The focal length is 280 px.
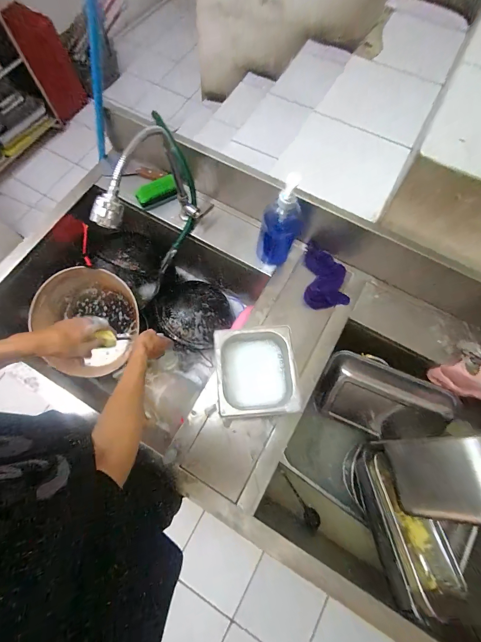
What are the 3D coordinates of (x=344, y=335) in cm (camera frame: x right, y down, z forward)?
(26.4, 3.8, 71.5)

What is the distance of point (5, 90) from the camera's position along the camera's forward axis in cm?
167.1

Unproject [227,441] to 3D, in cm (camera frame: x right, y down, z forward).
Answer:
(-3.0, 26.7, 61.8)

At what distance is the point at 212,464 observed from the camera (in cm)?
60.2

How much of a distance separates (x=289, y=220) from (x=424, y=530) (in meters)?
0.843

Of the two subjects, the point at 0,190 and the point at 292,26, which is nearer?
the point at 292,26

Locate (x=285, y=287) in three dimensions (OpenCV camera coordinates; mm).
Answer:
(113, -84, 710)

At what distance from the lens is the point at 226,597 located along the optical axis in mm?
1079

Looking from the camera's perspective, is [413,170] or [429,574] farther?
[429,574]

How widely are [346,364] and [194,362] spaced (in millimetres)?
483

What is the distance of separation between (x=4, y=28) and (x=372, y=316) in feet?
8.440

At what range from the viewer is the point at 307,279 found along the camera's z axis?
712 mm

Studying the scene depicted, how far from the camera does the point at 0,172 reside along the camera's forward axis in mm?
1705

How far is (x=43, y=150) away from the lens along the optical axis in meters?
1.783

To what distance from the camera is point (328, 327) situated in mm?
712

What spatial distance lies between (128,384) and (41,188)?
197.0 cm

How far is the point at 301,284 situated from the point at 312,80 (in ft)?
3.429

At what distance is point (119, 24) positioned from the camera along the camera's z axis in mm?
1914

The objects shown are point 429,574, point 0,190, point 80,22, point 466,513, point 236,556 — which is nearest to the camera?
point 466,513

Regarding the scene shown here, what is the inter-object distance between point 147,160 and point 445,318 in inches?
38.29

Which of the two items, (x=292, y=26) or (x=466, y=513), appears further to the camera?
(x=292, y=26)

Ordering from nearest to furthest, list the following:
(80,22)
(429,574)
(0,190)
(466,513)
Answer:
(466,513) → (429,574) → (80,22) → (0,190)

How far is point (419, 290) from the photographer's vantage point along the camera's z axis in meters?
0.712
